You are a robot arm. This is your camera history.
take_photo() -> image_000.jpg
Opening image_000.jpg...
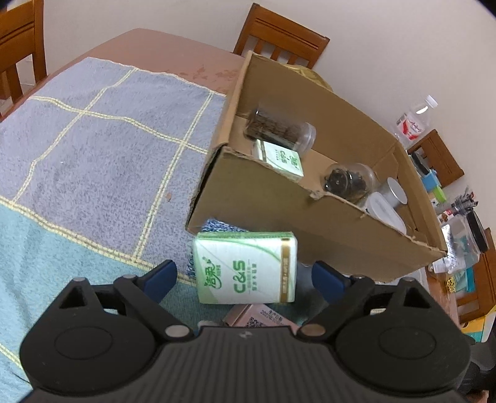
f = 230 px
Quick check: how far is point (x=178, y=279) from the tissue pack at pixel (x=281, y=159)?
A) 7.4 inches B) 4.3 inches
A)

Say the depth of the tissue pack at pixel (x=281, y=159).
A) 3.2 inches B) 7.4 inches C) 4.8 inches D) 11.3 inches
D)

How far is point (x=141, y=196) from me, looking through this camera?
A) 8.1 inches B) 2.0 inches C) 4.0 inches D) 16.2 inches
A)

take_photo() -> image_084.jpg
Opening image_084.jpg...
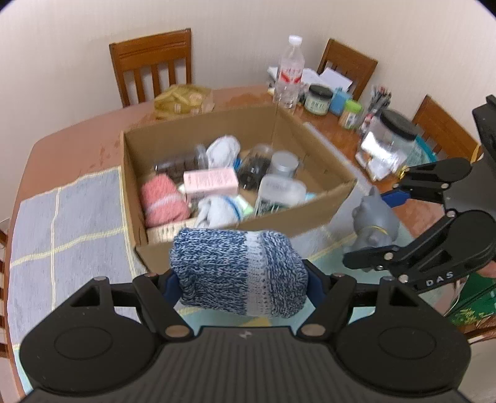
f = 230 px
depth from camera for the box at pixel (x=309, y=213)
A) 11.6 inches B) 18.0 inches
A)

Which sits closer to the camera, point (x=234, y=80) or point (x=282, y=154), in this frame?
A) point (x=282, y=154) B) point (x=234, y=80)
A)

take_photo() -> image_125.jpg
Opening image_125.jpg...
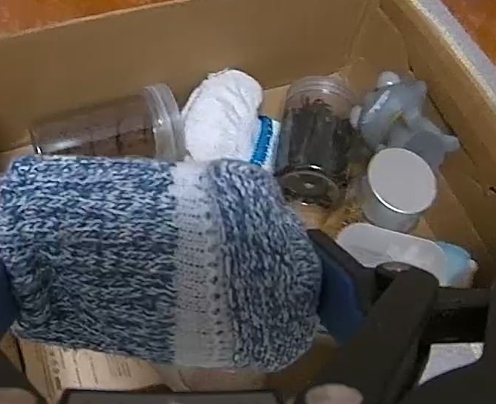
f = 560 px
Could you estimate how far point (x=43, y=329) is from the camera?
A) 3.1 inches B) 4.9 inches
B)

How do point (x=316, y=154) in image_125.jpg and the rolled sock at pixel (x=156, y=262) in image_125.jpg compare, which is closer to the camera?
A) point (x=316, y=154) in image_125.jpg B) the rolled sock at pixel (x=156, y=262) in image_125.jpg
B)

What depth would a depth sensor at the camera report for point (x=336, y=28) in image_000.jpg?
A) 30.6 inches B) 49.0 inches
A)

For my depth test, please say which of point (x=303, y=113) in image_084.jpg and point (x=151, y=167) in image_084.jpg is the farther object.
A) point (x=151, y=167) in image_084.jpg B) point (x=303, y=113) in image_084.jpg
B)

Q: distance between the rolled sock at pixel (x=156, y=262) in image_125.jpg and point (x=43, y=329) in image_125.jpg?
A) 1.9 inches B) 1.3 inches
B)

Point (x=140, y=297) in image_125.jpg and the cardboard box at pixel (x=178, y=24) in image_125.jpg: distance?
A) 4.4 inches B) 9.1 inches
B)

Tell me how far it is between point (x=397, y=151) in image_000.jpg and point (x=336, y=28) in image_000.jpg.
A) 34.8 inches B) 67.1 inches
A)

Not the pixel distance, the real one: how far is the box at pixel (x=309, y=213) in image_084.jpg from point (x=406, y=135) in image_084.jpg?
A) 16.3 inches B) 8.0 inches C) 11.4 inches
C)

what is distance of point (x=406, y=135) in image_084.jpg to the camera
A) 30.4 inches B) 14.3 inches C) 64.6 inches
B)

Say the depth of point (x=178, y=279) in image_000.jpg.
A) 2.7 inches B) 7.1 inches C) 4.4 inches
B)

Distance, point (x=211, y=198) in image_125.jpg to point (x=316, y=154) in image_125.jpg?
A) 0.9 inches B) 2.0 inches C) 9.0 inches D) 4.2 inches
C)

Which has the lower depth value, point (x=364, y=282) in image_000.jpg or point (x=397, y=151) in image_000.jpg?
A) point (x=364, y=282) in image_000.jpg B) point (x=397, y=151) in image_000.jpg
A)

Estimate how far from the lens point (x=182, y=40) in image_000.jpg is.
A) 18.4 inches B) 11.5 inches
A)

